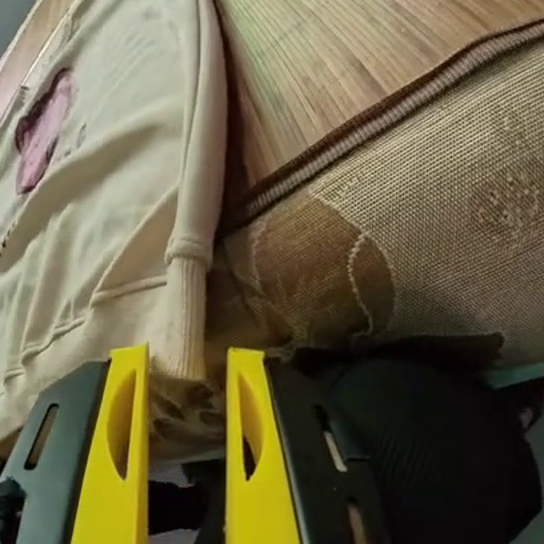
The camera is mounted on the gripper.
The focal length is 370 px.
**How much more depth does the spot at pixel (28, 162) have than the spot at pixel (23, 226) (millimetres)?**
79

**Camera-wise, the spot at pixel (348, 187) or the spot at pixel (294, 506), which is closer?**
spot at pixel (294, 506)

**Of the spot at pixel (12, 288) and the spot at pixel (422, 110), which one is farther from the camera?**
spot at pixel (12, 288)

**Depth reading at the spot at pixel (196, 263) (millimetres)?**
159

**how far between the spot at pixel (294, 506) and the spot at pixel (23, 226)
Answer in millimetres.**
409

